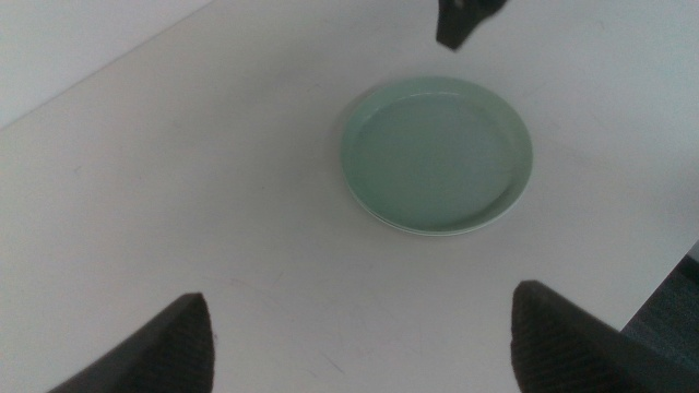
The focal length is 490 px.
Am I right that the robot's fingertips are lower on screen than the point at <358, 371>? no
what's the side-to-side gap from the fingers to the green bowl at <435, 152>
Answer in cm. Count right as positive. 8.8
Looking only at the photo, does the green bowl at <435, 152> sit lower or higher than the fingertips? higher
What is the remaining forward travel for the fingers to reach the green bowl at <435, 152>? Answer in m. 0.408
